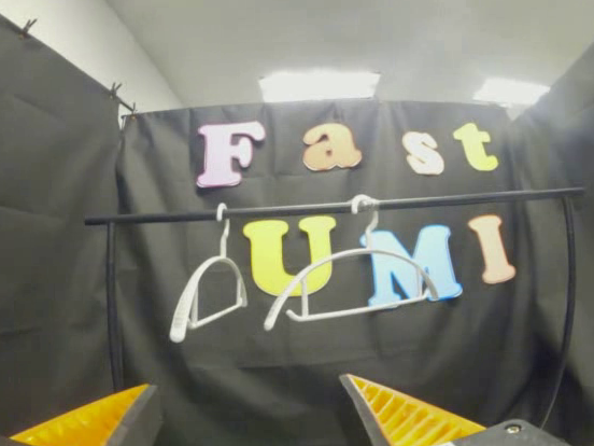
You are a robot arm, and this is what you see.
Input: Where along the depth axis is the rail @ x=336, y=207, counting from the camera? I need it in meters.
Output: about 0.551 m
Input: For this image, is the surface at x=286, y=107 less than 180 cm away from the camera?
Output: yep
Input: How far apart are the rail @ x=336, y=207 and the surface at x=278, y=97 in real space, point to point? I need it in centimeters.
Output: about 273.2 cm
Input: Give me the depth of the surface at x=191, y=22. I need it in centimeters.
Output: about 201.3 cm
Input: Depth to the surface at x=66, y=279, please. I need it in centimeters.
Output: about 87.4 cm
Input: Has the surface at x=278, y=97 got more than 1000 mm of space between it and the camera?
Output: yep
